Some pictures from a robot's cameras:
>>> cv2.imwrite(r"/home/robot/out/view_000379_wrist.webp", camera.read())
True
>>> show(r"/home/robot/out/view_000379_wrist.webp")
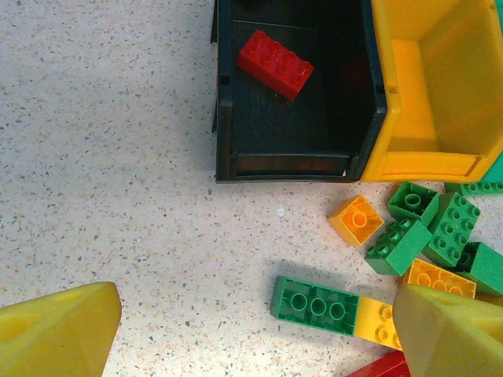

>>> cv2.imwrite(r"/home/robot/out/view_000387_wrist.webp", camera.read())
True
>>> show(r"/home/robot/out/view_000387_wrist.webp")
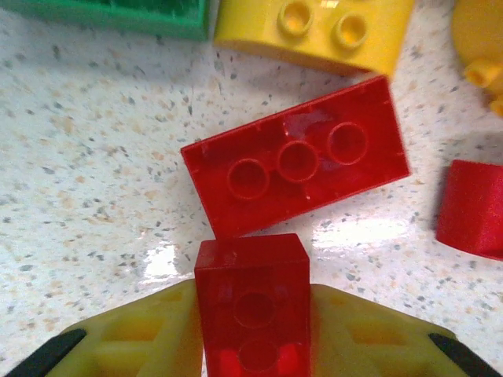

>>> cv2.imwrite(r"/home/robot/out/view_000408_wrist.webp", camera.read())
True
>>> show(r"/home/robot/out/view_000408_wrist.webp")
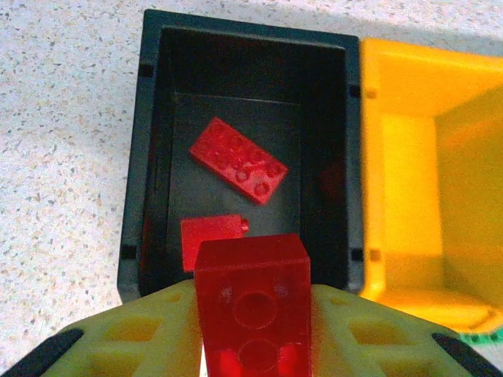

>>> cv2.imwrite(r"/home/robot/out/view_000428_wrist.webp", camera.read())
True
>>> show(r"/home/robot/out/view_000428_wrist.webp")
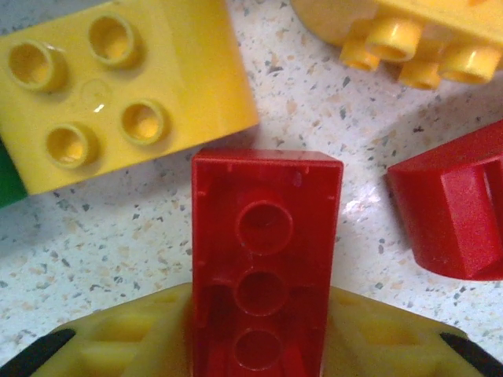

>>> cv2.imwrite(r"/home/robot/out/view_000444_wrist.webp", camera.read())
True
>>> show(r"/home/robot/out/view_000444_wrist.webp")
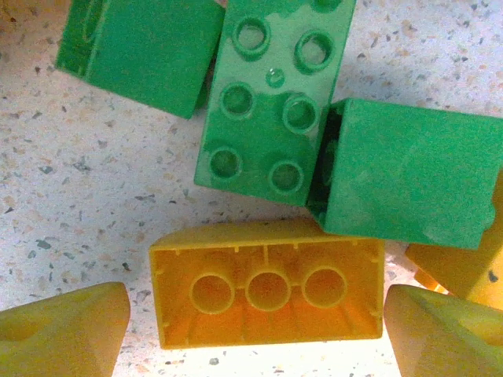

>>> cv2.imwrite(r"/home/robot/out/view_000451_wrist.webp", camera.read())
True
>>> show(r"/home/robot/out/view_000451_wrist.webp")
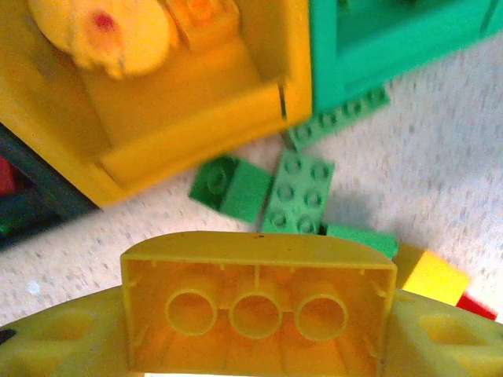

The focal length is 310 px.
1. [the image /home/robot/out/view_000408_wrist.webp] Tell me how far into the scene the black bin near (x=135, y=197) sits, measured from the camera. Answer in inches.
5.7 in
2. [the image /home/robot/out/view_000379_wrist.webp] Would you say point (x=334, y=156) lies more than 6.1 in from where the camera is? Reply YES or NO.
YES
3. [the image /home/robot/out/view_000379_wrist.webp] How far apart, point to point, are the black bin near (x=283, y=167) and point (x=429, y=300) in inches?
6.7 in
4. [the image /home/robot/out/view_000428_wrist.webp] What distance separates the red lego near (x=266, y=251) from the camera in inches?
2.6 in
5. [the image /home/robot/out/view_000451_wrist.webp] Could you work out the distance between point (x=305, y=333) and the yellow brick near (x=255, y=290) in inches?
0.7 in
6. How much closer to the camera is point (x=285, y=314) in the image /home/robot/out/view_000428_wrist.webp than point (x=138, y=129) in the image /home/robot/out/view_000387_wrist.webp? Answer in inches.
1.3 in
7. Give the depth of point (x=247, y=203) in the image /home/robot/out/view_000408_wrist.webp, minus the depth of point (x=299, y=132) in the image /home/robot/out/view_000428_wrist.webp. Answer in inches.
5.6 in
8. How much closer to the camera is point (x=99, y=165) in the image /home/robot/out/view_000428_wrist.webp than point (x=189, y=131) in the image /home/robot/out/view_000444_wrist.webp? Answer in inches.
1.3 in
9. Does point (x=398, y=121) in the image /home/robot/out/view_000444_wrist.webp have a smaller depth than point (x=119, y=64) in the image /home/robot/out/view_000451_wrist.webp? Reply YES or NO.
YES
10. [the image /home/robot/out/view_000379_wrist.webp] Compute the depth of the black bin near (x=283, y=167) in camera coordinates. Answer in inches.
9.4 in
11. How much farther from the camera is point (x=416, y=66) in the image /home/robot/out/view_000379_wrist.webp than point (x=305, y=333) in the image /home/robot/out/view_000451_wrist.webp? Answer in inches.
10.1 in
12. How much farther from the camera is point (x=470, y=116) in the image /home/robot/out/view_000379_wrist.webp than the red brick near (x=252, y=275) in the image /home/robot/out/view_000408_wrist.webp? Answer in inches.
7.9 in
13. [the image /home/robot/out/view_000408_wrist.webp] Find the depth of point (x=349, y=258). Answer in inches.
6.1 in
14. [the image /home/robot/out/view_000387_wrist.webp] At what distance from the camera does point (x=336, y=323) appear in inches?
2.6 in
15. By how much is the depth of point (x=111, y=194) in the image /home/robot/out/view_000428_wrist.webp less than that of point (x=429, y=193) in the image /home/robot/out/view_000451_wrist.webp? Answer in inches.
4.4 in
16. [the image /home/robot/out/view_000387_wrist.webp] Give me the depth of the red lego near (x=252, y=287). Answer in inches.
3.3 in
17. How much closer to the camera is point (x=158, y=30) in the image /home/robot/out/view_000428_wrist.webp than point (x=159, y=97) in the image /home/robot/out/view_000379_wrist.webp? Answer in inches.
8.3 in
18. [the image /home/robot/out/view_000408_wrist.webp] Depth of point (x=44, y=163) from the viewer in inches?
8.4 in
